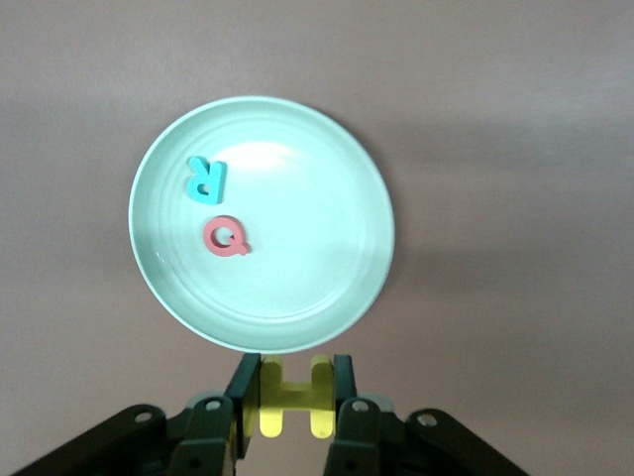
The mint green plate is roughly twenty centimetres across.
